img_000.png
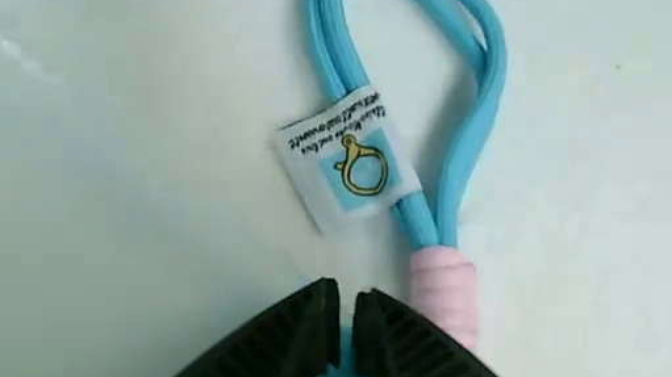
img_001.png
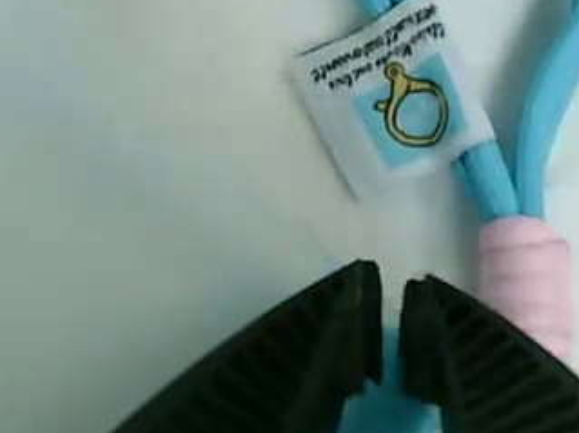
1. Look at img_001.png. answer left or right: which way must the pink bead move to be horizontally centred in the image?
left
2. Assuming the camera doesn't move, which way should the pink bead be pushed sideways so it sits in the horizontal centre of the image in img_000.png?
left
